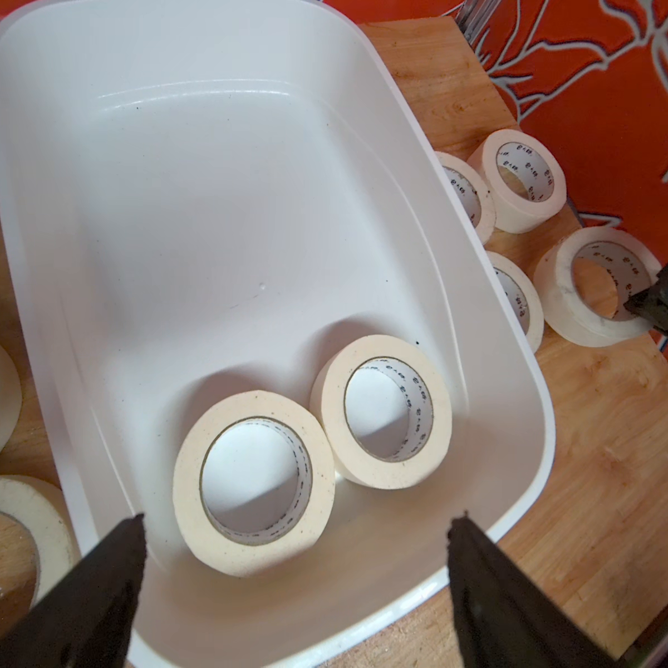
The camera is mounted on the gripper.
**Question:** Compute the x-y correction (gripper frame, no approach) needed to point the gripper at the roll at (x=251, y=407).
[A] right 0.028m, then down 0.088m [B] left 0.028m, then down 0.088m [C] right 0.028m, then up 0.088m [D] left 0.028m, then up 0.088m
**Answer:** B

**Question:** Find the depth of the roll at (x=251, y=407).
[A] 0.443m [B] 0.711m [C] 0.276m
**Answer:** C

